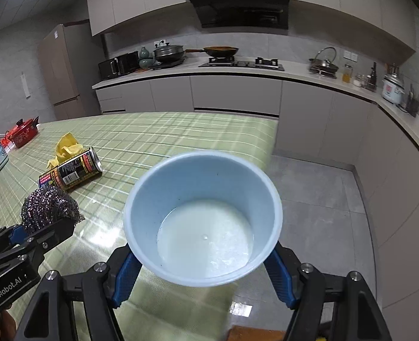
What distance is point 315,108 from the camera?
1.259 meters

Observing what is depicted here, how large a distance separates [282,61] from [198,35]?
927 mm

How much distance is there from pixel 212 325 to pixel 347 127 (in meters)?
1.710

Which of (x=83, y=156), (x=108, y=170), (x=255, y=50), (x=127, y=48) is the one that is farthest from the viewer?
(x=127, y=48)

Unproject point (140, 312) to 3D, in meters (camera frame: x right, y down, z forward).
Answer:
(-0.066, 0.137, 0.130)

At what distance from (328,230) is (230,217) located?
4.286 ft

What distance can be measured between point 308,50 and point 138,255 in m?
2.067

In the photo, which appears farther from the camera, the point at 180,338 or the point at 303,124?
the point at 303,124

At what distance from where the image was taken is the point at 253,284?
34.15 inches

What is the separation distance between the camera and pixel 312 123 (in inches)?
53.63

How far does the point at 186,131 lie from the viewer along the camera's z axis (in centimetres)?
39.0

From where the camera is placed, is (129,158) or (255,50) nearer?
(129,158)

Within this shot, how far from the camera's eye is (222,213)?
129 mm

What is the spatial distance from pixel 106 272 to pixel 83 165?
0.272m

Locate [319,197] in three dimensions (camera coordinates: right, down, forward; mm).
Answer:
(894, 202, 1290)

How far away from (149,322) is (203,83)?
1.598 meters

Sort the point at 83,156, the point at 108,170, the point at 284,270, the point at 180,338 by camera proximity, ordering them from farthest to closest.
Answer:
the point at 108,170 → the point at 83,156 → the point at 180,338 → the point at 284,270

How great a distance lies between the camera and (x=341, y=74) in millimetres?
1313

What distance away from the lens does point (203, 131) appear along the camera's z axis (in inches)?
15.19

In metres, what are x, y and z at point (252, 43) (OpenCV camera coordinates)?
(0.446, -1.305, 1.516)

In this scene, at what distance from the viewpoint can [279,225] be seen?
8.3 centimetres

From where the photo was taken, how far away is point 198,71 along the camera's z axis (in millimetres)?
1406

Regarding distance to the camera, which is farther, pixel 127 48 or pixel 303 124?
pixel 127 48
